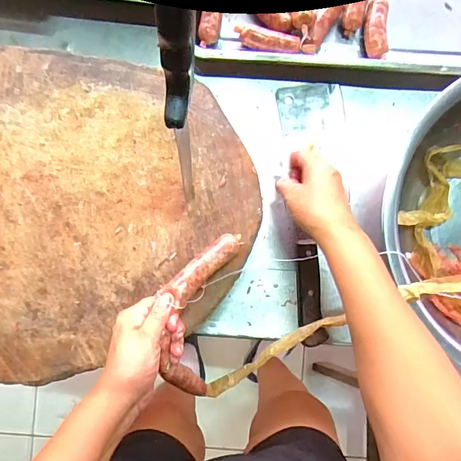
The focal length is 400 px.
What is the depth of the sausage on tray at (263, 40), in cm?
56.6
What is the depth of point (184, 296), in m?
0.427
